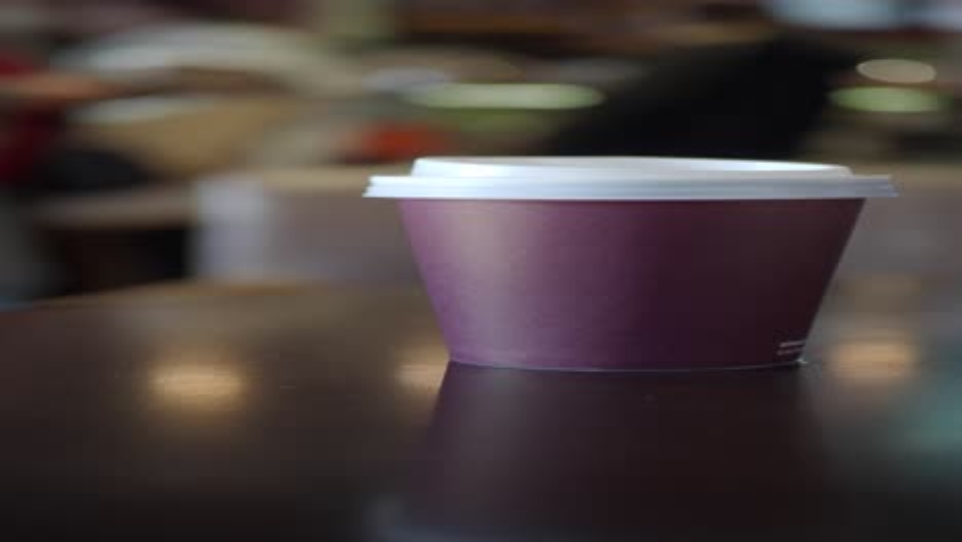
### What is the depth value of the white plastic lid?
The white plastic lid sits about 76.0 cm away.

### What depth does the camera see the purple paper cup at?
Approximately 76.9 cm.

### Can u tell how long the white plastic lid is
It measures roughly 15.1 cm.

